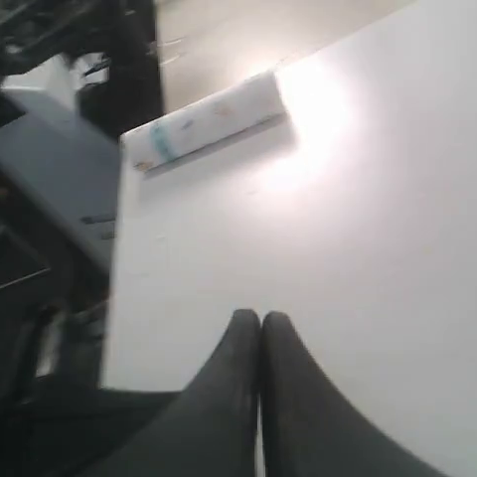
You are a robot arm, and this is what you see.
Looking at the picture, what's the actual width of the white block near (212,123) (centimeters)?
6.7 centimeters or so.

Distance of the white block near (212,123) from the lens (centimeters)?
I'd estimate 74.1 centimeters.

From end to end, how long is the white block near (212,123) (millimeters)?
Approximately 250 millimeters.

